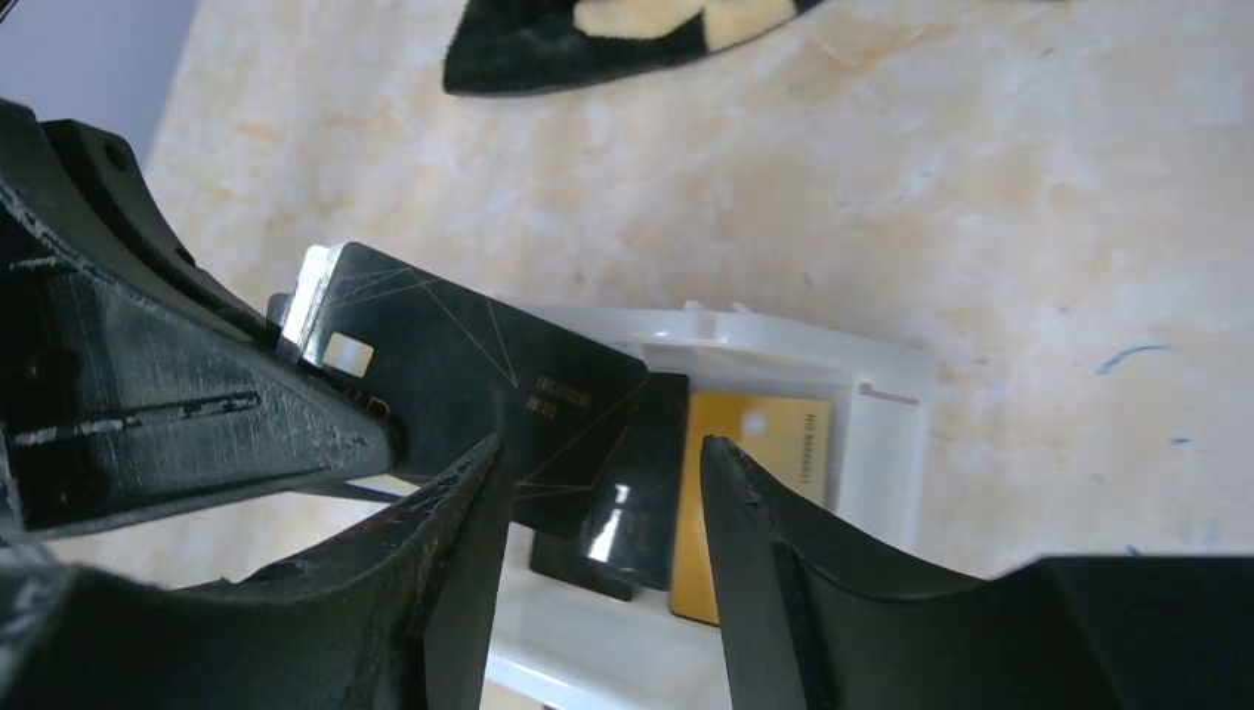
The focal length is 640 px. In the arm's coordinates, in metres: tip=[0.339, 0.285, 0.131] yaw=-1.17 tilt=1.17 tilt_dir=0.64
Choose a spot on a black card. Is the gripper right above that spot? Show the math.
Black card: pixel (476, 370)
Where the gripper would land: (758, 475)
Offset right in the image ≈ -0.038 m
Offset up in the image ≈ 0.021 m
Image right, in the arm's axes = (cos(yaw), sin(yaw)) = (cos(-1.17), sin(-1.17)) = (0.390, -0.921)
Image up, in the arm's axes = (-sin(yaw), cos(yaw)) = (0.921, 0.390)
Move = offset right × image right + offset up × image up = -0.038 × (0.390, -0.921) + 0.021 × (0.921, 0.390) = (0.005, 0.043) m
New position = tip + move = (0.339, 0.285) + (0.005, 0.043) = (0.344, 0.328) m
Distance to move = √(0.005² + 0.043²) = 0.043 m
Lined up (within 0.02 m)? 0.043 ≥ 0.02, so no
